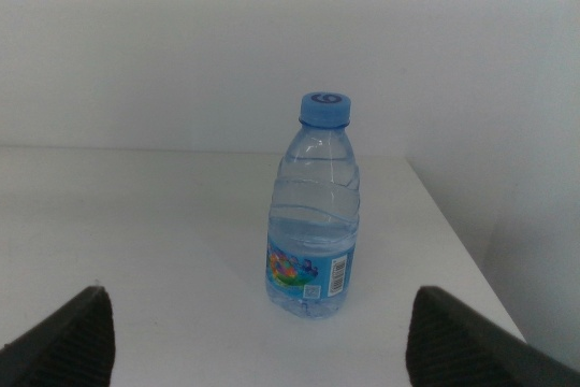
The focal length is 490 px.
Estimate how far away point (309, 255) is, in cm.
34.0
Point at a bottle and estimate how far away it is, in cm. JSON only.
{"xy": [316, 198], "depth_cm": 32.6}
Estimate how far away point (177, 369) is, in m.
0.333
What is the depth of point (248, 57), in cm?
58.9
